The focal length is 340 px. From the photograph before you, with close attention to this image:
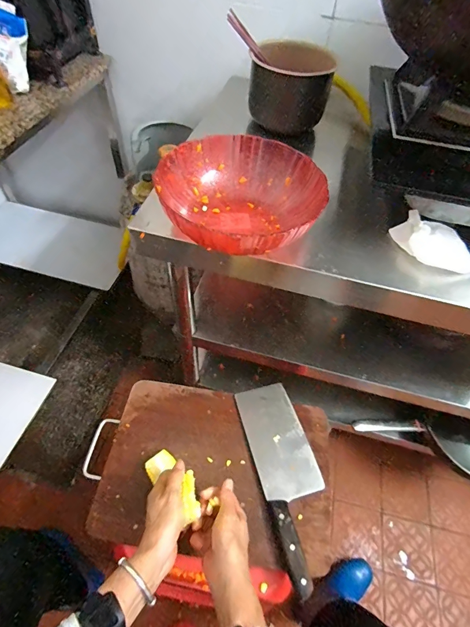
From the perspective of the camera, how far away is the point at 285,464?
1.903 feet

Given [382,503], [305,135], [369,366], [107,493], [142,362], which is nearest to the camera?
[107,493]

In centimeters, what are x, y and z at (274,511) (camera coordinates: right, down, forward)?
(6.3, 31.5, 53.3)

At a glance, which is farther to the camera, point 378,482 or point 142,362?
point 142,362

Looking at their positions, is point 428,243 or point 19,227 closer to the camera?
point 428,243

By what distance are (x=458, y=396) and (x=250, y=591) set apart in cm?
63.8

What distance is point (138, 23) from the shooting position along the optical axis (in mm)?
915

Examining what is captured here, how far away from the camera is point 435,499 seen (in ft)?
3.541

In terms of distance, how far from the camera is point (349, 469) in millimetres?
1051

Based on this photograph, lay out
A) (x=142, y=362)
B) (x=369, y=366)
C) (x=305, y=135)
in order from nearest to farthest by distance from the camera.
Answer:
(x=305, y=135), (x=369, y=366), (x=142, y=362)

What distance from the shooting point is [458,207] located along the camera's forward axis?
0.480 meters

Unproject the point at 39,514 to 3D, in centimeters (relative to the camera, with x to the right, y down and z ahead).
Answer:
(-53.3, 54.9, 91.4)

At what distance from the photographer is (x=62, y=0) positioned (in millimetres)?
738

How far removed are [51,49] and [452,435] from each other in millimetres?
1378

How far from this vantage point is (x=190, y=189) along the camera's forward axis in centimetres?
53.0

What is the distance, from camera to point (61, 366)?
119.5cm

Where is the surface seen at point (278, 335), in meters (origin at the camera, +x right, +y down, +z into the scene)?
(0.112, 0.055, 0.859)

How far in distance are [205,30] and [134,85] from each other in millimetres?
258

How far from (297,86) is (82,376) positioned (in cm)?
108.8

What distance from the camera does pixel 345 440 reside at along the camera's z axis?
3.550ft

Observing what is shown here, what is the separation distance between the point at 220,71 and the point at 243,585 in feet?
4.021

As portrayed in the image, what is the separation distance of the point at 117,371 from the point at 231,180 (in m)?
0.883

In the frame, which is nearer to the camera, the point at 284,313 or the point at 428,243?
the point at 428,243
